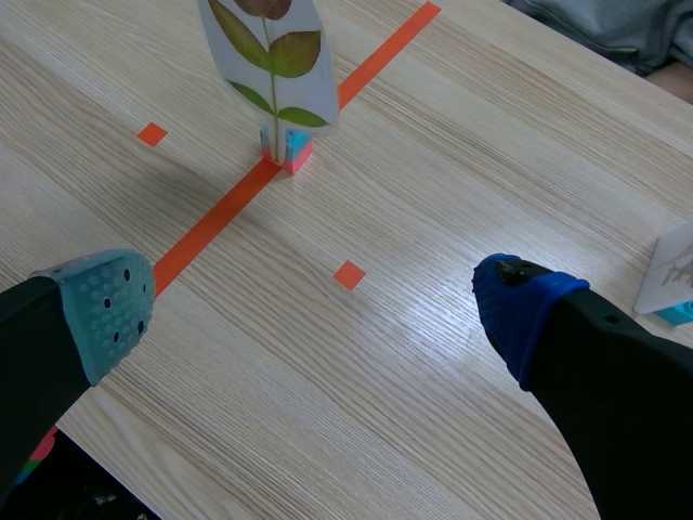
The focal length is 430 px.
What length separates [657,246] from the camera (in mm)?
384

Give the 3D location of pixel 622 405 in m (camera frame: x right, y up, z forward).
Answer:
(0.045, -0.025, 0.071)

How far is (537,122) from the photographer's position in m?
0.432

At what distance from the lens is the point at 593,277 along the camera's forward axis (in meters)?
0.370

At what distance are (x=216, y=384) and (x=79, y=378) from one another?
0.226 metres

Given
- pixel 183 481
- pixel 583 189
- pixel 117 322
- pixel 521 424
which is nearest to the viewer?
pixel 117 322

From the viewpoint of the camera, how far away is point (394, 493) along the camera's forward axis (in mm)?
288

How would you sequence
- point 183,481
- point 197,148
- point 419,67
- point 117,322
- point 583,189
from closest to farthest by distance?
point 117,322
point 183,481
point 197,148
point 583,189
point 419,67

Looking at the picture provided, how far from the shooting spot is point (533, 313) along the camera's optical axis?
0.093 metres

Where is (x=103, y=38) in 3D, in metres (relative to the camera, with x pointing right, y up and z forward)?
(-0.249, 0.218, 0.416)

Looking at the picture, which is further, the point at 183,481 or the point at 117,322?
the point at 183,481

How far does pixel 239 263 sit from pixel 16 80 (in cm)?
28.0

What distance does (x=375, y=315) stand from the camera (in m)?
0.336

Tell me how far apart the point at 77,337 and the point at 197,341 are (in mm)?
238

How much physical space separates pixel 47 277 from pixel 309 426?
24.5 centimetres

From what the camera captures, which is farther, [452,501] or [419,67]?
[419,67]

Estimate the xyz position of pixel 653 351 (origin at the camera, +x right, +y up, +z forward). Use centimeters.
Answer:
(4.6, -1.4, 6.4)

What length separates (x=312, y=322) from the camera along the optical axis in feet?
1.077

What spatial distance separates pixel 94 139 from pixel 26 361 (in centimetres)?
36.1

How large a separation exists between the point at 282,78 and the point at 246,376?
0.682 feet

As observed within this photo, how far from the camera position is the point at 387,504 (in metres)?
0.285

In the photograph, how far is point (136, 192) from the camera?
35.5 centimetres

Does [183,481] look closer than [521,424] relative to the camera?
Yes
